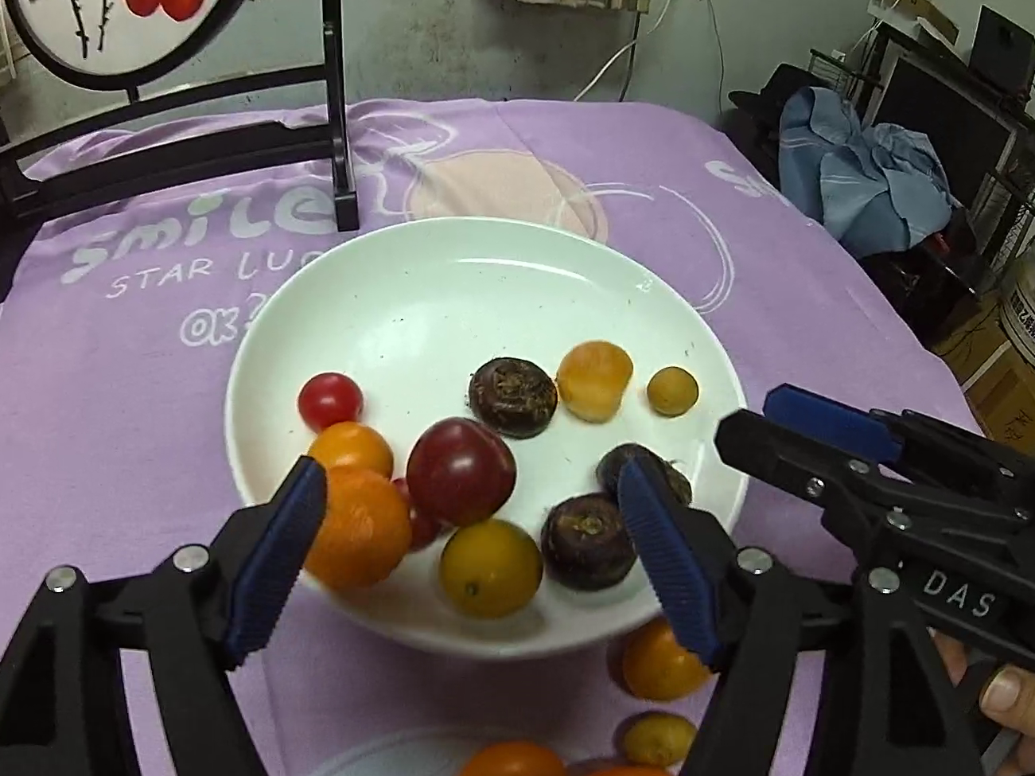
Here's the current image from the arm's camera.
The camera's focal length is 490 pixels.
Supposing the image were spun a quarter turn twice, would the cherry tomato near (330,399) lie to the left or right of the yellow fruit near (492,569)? right
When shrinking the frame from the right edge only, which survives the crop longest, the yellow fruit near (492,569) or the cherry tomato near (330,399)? the cherry tomato
